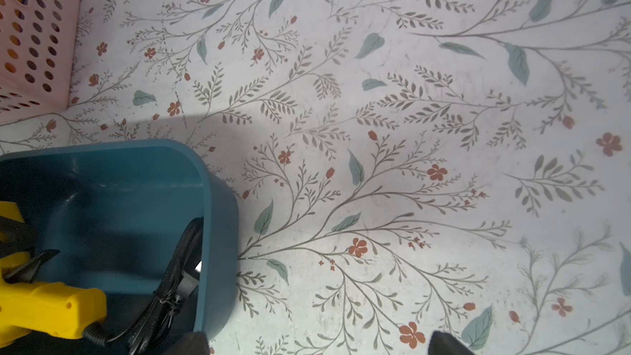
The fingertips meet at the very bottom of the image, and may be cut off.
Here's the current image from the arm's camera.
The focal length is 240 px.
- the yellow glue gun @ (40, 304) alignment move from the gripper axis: 22 cm left and 6 cm down.
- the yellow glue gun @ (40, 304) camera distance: 19 cm.
